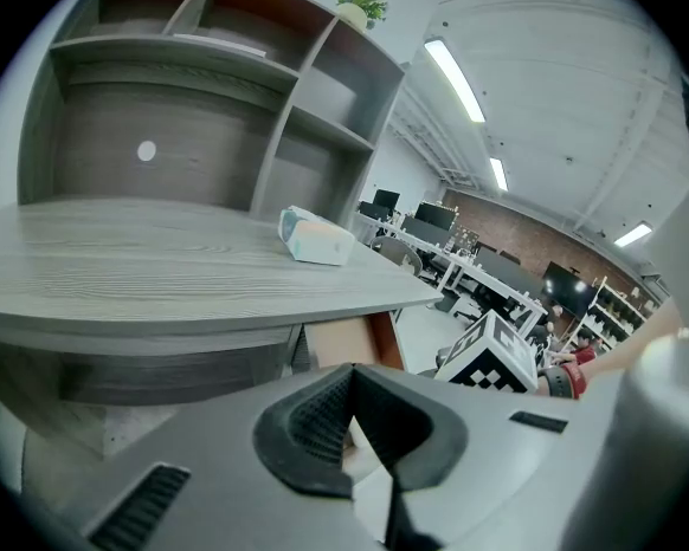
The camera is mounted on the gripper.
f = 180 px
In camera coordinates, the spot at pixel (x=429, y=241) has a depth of 2.294 meters.
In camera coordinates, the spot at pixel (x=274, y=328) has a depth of 0.190 meters.
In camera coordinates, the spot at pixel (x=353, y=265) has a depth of 0.311 meters.
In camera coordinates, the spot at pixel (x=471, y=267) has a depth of 1.796 meters.
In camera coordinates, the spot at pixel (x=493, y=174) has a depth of 2.970 meters.
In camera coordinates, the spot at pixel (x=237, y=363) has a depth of 0.489 meters.
